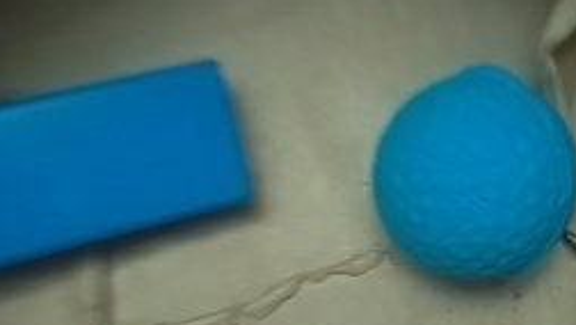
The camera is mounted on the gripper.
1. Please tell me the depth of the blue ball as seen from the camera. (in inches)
Roughly 5 inches from the viewpoint.
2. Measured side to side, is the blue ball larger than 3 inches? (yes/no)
No.
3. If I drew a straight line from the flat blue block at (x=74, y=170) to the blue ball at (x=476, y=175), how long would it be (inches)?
They're about 3 inches apart.
